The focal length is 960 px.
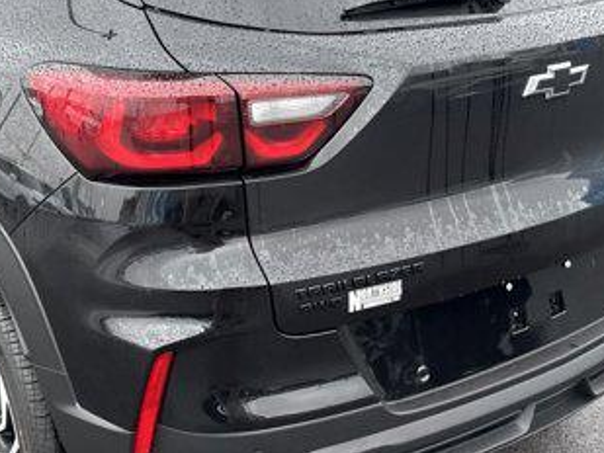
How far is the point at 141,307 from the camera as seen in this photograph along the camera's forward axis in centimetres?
182

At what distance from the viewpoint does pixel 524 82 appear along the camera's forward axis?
2078 mm

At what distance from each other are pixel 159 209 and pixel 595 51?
1.10 metres

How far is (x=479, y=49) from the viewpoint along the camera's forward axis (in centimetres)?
202

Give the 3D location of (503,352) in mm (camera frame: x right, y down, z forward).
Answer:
(443, 277, 2185)

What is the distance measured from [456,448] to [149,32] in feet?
3.66

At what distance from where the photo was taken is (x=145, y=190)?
1.79 m

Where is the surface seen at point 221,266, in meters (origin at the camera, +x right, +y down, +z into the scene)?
(-0.15, 0.07, 1.80)

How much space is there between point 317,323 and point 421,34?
0.64m

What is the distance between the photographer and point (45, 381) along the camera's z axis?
205 cm

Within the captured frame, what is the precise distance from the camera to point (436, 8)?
2.10 meters

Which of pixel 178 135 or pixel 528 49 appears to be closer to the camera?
pixel 178 135

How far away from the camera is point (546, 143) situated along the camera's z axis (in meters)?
2.17

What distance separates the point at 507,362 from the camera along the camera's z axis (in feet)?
7.21

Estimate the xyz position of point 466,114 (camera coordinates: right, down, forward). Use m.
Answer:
(0.34, -0.23, 2.01)

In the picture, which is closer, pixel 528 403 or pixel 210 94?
pixel 210 94

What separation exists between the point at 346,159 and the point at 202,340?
0.45 meters

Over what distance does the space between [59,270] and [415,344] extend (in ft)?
2.45

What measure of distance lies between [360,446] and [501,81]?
31.9 inches

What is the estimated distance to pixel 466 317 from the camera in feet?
6.86
